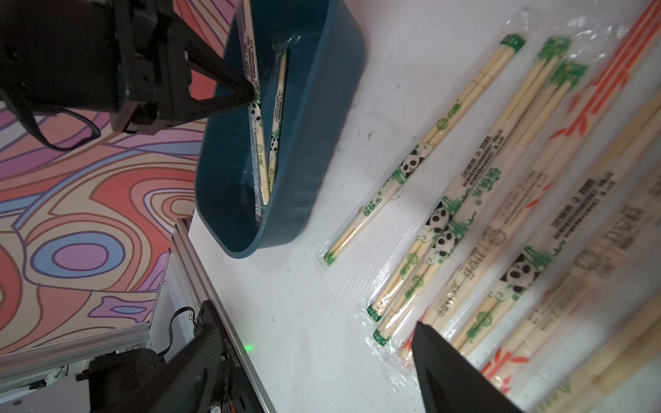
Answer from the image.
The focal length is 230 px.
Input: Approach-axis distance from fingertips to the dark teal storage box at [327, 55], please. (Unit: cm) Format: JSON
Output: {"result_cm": 14.4}
